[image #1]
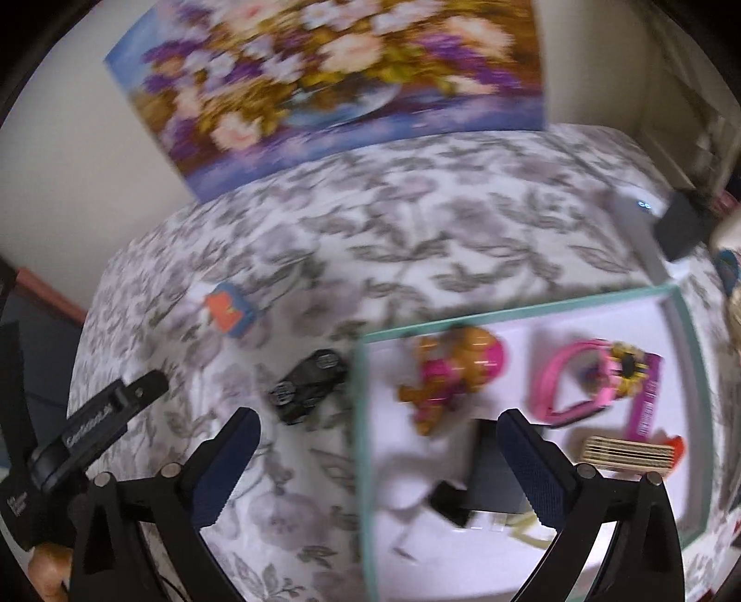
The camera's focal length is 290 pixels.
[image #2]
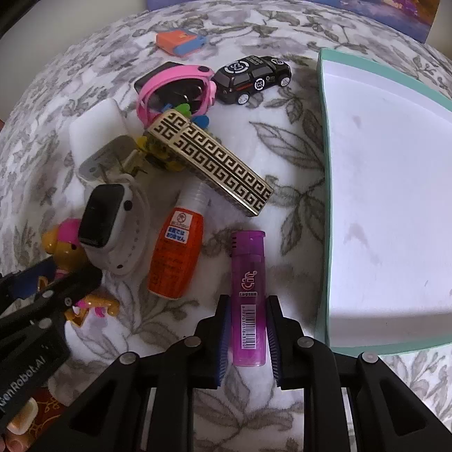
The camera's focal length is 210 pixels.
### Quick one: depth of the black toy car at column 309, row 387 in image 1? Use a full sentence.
From the lens, the black toy car at column 309, row 387 in image 1 is about 20.7 cm away.

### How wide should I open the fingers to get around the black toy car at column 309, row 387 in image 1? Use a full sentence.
Edge to edge, the black toy car at column 309, row 387 in image 1 spans 3.5 cm.

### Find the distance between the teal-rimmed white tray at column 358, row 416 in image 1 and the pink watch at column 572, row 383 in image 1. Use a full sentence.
The distance of the teal-rimmed white tray at column 358, row 416 in image 1 from the pink watch at column 572, row 383 in image 1 is about 16.0 cm.

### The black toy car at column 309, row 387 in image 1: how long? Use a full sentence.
The real-world length of the black toy car at column 309, row 387 in image 1 comes to approximately 7.0 cm.

